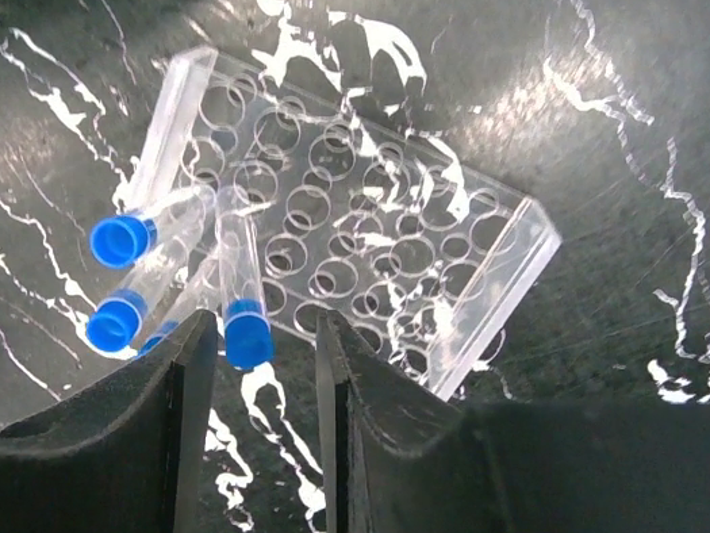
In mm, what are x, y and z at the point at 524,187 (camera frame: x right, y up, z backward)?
(60, 29, -219)

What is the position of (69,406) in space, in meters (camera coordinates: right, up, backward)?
(-0.042, -0.021, -0.082)

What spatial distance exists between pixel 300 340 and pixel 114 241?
0.122 m

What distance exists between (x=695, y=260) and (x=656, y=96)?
0.211ft

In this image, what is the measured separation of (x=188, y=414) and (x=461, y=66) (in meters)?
0.147

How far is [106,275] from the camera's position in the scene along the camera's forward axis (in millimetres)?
246

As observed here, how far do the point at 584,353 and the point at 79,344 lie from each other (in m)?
0.222

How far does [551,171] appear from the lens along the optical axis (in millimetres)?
216

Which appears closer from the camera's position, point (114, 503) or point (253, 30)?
point (114, 503)

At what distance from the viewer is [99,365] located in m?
0.268

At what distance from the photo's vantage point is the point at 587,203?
220 mm

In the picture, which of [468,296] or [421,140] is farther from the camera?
[468,296]

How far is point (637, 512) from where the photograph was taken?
0.033 meters

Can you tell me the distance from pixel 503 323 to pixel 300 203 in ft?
0.312

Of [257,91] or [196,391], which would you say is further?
[257,91]

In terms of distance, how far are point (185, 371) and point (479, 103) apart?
14.4cm

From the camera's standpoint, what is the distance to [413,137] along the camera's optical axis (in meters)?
0.212

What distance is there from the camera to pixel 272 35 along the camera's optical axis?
7.85 inches

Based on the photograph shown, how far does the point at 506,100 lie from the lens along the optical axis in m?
0.206

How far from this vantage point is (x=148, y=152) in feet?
0.704

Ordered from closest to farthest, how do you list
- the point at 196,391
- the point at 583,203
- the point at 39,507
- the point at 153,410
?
the point at 39,507, the point at 153,410, the point at 196,391, the point at 583,203

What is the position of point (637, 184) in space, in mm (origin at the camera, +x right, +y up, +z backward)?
(99, 29, -216)

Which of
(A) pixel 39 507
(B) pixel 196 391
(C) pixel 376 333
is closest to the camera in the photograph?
(A) pixel 39 507
